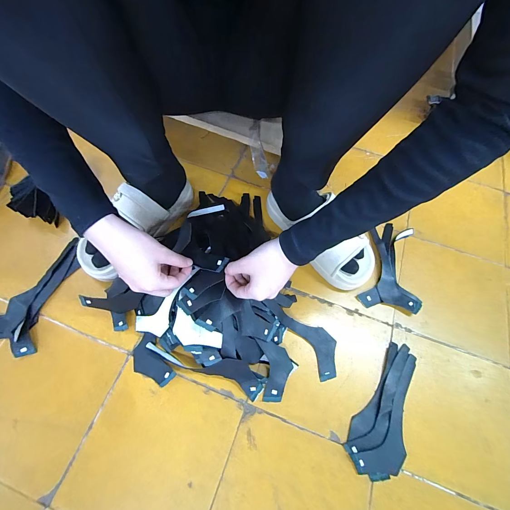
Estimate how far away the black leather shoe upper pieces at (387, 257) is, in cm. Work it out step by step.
Opposite edges: (388, 223), (388, 305)
Real size ≈ 15.9 cm
Size in the image = 305 - 223 = 82 px
Focal length ≈ 260 px
Depth = focal length × real size / size in the image = 260 × 15.9 / 82 = 50.4 cm
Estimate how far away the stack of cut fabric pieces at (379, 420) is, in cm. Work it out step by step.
Opposite edges: (391, 342), (376, 481)
Real size ≈ 21.6 cm
Size in the image = √((391 - 376)² + (481 - 342)²) = 140 px
Depth = focal length × real size / size in the image = 260 × 21.6 / 140 = 40.1 cm
